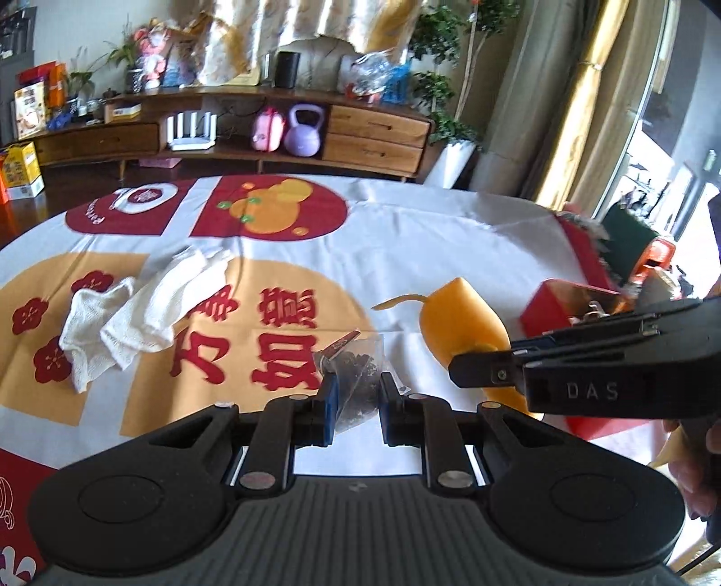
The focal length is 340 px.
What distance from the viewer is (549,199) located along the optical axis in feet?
5.003

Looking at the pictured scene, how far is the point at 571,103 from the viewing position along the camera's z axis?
3.931 feet

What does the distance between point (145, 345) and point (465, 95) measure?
190.4cm

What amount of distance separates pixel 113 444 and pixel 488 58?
2062mm

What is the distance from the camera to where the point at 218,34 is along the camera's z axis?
1159 millimetres

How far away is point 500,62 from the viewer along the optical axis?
140.3 centimetres

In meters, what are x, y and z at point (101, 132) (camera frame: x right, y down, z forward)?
(-1.288, -0.844, 1.176)

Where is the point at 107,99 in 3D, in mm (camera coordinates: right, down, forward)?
(-1251, -1008, 1114)

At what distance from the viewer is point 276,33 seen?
1223mm

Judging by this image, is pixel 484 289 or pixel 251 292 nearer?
pixel 251 292

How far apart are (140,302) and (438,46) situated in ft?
5.745

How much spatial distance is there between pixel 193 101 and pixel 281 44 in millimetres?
520

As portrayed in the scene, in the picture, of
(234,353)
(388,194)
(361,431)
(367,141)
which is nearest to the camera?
(361,431)

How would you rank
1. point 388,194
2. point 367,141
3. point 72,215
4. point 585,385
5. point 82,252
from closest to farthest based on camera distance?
1. point 585,385
2. point 82,252
3. point 72,215
4. point 388,194
5. point 367,141

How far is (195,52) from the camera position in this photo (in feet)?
4.001

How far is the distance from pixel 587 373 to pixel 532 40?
1929 mm

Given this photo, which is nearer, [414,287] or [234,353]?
[234,353]

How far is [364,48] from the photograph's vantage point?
1.362m

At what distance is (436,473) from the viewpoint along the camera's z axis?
0.201 ft

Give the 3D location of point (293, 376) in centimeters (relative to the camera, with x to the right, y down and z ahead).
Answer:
(-5.1, 6.1, 26.4)

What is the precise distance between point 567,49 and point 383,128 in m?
1.124

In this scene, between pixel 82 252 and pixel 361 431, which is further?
pixel 82 252

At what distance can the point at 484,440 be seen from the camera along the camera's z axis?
83 mm
